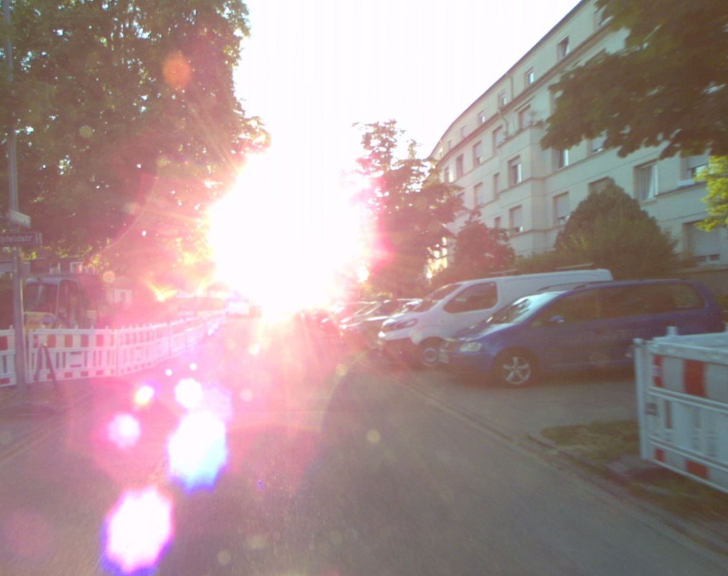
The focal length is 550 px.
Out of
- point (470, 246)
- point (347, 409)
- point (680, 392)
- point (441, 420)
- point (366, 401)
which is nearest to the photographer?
point (680, 392)

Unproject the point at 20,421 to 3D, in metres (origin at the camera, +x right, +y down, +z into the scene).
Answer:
(-4.70, 1.82, 6.59)

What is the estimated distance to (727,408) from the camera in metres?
4.28

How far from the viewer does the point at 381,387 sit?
424 inches

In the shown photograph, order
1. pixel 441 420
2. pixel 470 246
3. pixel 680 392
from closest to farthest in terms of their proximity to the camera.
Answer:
pixel 680 392 → pixel 441 420 → pixel 470 246

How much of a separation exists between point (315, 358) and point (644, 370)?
11228 mm

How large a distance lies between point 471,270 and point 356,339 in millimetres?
17851

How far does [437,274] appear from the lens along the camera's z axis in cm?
3616

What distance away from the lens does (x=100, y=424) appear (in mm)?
7300

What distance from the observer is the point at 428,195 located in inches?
730

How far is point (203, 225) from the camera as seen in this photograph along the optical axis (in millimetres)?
22083

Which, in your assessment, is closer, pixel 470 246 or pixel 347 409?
pixel 347 409

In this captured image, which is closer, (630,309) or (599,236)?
(630,309)

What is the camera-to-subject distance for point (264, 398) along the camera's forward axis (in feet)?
30.2

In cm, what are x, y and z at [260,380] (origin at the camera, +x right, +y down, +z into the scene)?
(-221, 192, 1120)

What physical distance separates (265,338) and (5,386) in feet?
49.4

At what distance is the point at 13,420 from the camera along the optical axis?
6668 millimetres

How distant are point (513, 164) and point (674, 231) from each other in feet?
61.0

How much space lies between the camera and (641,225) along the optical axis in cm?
2095

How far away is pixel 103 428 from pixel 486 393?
619 cm

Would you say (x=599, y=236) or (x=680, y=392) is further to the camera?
(x=599, y=236)

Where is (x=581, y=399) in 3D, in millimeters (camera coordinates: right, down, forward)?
(2967, 1645, 9038)

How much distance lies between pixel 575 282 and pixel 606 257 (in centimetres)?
828
